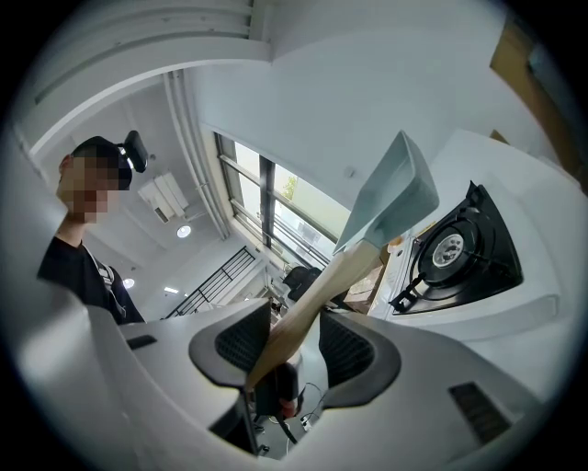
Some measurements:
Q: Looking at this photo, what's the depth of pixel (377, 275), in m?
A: 1.087
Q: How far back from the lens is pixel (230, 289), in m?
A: 5.156
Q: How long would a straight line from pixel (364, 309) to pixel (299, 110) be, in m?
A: 1.970
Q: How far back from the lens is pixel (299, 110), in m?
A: 1.091
